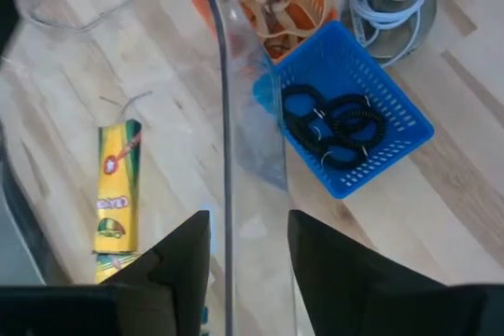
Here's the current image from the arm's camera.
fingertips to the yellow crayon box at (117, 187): 0.15 metres
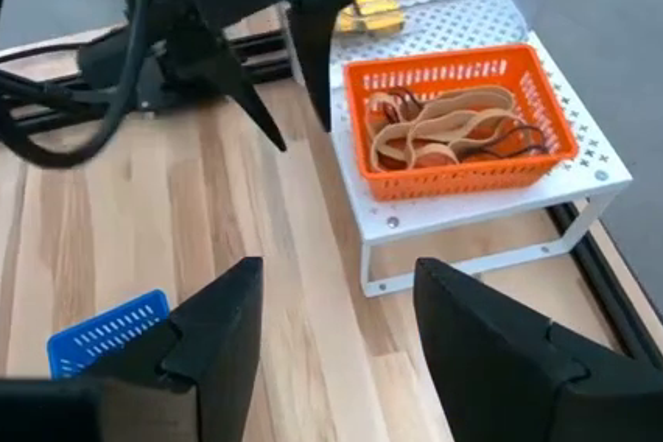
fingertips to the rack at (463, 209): 0.31 metres
